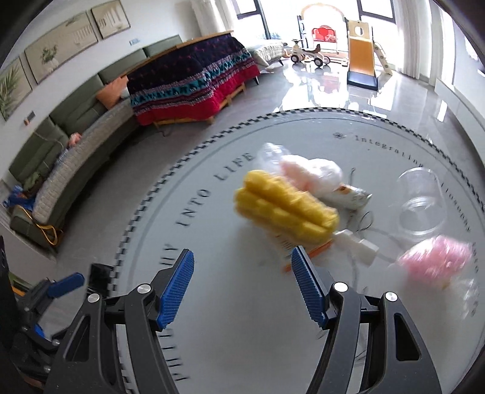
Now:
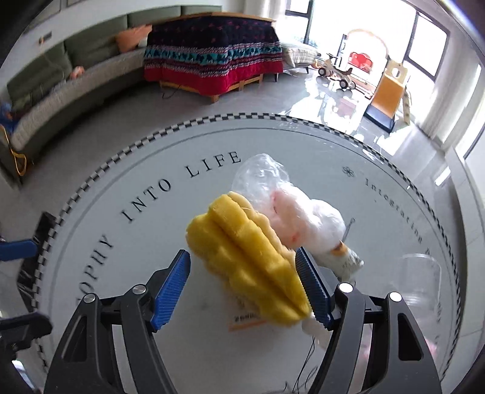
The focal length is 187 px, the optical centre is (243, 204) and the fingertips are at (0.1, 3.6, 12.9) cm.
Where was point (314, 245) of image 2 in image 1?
[321, 188]
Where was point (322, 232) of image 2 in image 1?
[323, 177]
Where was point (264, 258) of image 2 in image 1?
[286, 198]
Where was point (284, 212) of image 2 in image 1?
[292, 173]
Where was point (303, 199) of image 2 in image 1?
[302, 160]
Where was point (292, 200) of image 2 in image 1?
[294, 163]
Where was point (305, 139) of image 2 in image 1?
[297, 124]
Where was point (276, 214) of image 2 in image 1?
[287, 175]
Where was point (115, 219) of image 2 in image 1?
[173, 229]
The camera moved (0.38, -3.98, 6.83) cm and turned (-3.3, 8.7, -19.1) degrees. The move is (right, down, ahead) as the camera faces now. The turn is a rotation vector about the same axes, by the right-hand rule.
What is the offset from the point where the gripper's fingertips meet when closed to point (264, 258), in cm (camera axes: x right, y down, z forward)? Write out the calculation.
In image 1: (286, 198)
Lens distortion: small
Without the rotation = (286, 198) rotated by (3.3, -8.7, 19.1) degrees = (259, 197)
Parallax in y = 197 - 258 = -61 px
Pixels from centre = 197 - 204 = -7 px
Depth = (focal length · move down - pixels from centre · move ahead) / parallax = (187 · (-3.98) - (-7) · 6.83) / (-61) = (-744.26 - (-47.81)) / (-61) = -696.45 / (-61) = 11.4 cm
Right of the camera ≈ 1.4 cm
Down from the camera ≈ 3.4 cm
Offset = (right, down, depth) - fingertips = (1.4, 3.4, 11.4) - (0.1, 3.6, 12.9) = (1.3, -0.2, -1.5) cm
Between the fingers? yes
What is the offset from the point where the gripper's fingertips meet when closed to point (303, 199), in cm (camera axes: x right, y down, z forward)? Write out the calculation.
In image 1: (302, 160)
Lens distortion: small
Without the rotation = (302, 160) rotated by (3.3, -8.7, 19.1) degrees = (285, 167)
Parallax in y = 167 - 199 = -32 px
Pixels from centre = 167 - 204 = -37 px
Depth = (focal length · move down - pixels from centre · move ahead) / parallax = (187 · (-3.98) - (-37) · 6.83) / (-32) = (-744.26 - (-252.71)) / (-32) = -491.55 / (-32) = 15.4 cm
Right of the camera ≈ 5.2 cm
Down from the camera ≈ -0.5 cm
Offset = (right, down, depth) - fingertips = (5.2, -0.5, 15.4) - (0.1, 3.6, 12.9) = (5.1, -4.1, 2.5) cm
Between the fingers? no
